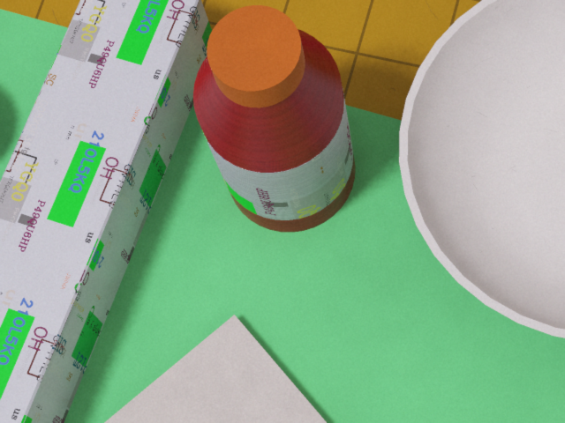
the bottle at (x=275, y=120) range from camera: 0.430 meters
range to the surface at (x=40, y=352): 0.464 meters
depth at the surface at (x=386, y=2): 0.542 meters
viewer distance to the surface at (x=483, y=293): 0.456 meters
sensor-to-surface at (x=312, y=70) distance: 0.433 meters
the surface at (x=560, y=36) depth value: 0.508 meters
